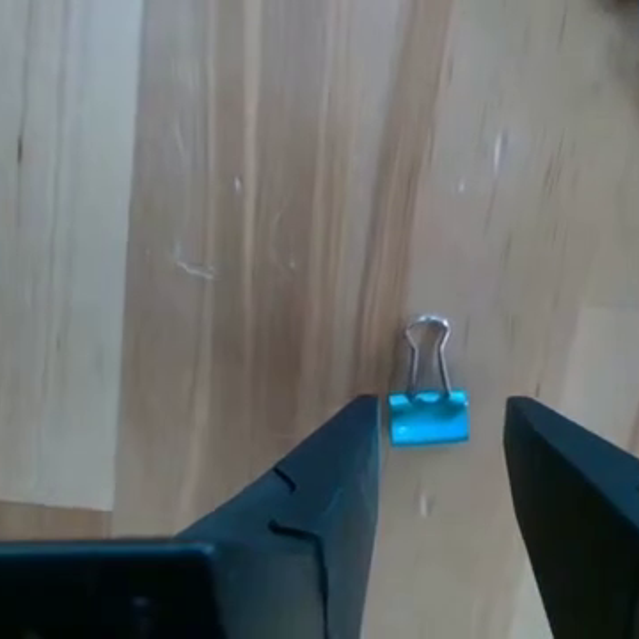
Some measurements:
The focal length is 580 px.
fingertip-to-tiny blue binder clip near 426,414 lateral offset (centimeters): left: 0.5
